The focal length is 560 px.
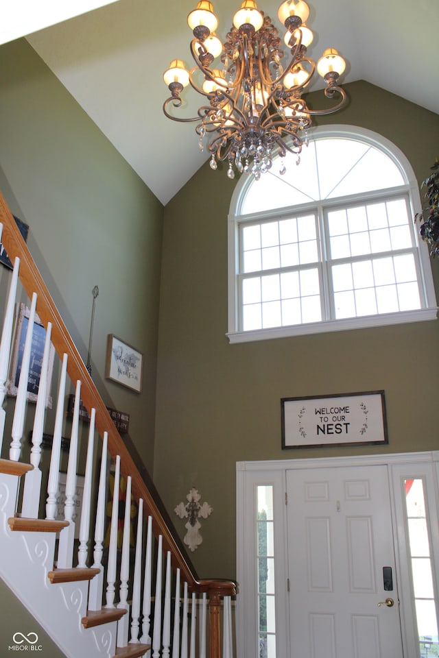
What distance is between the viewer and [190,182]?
6707 millimetres

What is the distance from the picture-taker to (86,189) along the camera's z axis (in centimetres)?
510

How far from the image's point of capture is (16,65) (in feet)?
13.9

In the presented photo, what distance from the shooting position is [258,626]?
4.89m

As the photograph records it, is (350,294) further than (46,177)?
Yes

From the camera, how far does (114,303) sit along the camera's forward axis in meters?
5.38

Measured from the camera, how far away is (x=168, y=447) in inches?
227

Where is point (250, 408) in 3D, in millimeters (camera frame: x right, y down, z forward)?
(305, 798, 5555)

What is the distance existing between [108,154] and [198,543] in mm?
3896

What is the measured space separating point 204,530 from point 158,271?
9.48 feet

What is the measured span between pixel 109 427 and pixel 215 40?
100 inches

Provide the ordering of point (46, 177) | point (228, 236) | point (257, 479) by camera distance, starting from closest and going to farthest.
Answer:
1. point (46, 177)
2. point (257, 479)
3. point (228, 236)

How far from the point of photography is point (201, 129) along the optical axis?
3613 mm

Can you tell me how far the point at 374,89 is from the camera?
6141 mm

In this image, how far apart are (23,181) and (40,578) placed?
2.96 meters

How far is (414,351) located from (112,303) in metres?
2.88

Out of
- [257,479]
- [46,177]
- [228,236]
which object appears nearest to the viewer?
[46,177]

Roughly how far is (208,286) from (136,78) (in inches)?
87.5

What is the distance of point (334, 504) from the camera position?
504 cm

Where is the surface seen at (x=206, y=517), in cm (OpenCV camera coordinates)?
(-13, 181, 534)

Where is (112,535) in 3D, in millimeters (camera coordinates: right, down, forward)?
(-558, 1082, 2910)

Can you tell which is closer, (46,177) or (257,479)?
(46,177)

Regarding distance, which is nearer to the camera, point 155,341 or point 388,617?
point 388,617
